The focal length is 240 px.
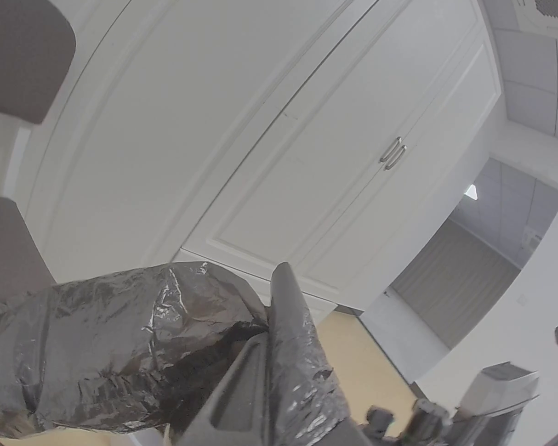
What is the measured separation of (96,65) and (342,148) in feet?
2.060

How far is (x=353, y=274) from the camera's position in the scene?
3.387 feet

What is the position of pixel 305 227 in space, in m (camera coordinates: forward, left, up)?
(0.760, -0.085, -0.013)

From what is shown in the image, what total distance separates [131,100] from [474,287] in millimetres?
6277

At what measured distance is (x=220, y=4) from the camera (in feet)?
1.160

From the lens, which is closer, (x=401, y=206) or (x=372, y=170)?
(x=372, y=170)

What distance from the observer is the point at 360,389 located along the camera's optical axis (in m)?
1.396

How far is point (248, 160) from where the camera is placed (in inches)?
22.23

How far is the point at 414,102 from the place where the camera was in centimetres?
66.0

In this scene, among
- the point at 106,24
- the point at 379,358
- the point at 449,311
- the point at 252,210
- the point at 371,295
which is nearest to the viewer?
the point at 106,24

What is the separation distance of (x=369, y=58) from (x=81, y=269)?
0.967 m

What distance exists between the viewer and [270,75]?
471mm

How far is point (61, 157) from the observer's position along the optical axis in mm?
379

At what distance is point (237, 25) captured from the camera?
0.388 metres

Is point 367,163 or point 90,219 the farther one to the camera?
point 367,163

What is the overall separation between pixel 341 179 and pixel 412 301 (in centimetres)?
489.4

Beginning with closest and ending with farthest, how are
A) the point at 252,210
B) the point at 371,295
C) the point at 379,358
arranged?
the point at 252,210 → the point at 379,358 → the point at 371,295

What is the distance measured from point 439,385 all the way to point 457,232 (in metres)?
4.286

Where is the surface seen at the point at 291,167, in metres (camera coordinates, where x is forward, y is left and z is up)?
(0.621, -0.033, 0.148)

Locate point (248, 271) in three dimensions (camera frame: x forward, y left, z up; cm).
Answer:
(76.3, 9.9, -15.8)

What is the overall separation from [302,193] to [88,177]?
55.1 centimetres

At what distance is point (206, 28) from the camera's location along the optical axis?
37.1cm

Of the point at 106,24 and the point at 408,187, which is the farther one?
the point at 408,187
